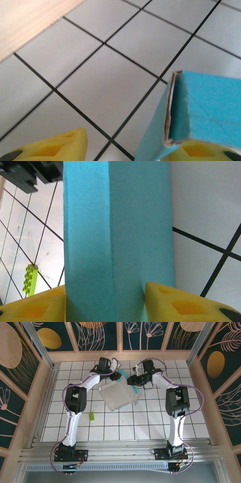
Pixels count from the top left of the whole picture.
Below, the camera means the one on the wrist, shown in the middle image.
Left/right offset of the scrap near [30, 279] with respect to the end effector (inches)? Roughly is fine.
=> Compared with the fingertips, the scrap near [30, 279] sits off to the side by 6 inches to the left.
Compute the distance along the gripper's forward axis from the finger tips to the scrap near [30, 279]. [inches] Roughly is fine.
=> Depth-wise, along the approach, the scrap near [30, 279] lies in front of the fingers by 8 inches.
